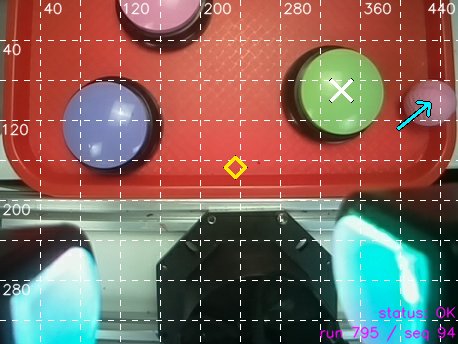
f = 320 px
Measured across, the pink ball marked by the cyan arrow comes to 0.042 meters.
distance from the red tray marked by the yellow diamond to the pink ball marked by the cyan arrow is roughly 0.177 meters
